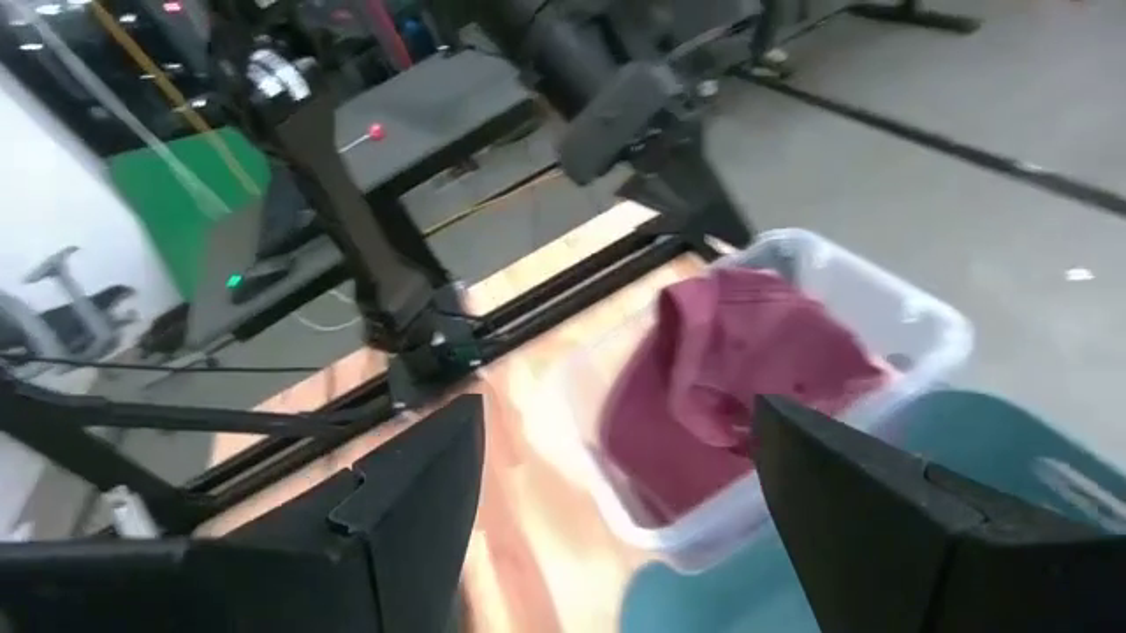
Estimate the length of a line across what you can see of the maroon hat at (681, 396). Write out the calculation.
True span ≈ 21.1 cm
Edges: (603, 448), (820, 305)
Span in the image = √((820 - 603)² + (448 - 305)²) = 260 px
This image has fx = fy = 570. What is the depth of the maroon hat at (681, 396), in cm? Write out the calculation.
Distance = focal length · true span / span in the image = 570 · 21.1 / 260 = 46.3 cm
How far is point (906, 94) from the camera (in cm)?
234.1
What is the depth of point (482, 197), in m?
3.256
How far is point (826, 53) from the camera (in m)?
2.837
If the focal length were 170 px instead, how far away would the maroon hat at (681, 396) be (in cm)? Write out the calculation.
Distance = focal length · true span / span in the image = 170 · 21.1 / 260 = 13.8 cm
